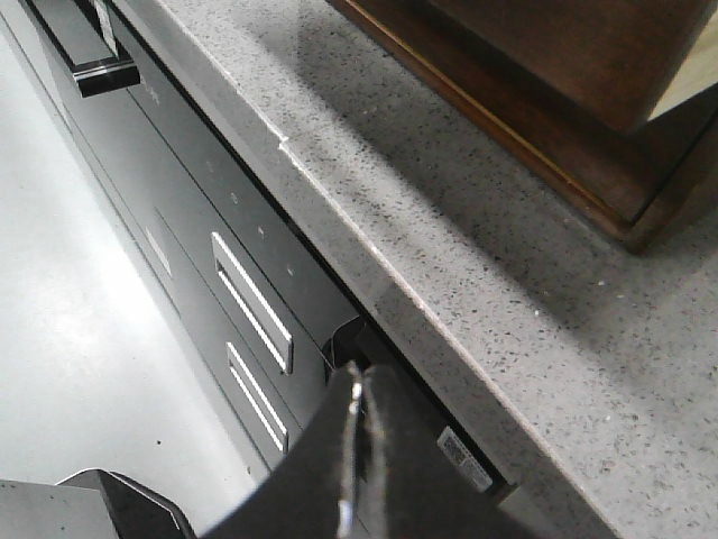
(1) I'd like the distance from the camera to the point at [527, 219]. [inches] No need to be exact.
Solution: 12
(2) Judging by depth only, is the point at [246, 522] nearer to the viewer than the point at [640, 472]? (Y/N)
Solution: Y
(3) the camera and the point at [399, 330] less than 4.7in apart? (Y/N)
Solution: N
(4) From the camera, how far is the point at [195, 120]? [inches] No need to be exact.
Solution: 20
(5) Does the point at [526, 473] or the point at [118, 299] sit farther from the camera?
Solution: point at [118, 299]
